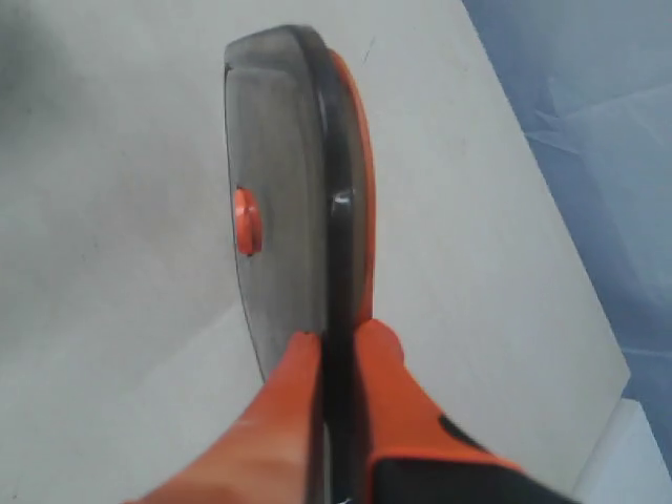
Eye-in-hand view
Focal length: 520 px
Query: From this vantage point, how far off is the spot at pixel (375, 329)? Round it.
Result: Approximately 11 cm.
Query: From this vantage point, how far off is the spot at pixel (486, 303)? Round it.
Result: Approximately 49 cm.
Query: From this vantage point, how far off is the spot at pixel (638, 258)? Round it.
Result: Approximately 56 cm.
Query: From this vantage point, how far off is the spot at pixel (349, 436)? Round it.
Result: Approximately 9 cm.
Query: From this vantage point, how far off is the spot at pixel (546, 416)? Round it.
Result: Approximately 53 cm.
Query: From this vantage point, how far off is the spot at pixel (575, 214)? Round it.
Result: Approximately 59 cm.
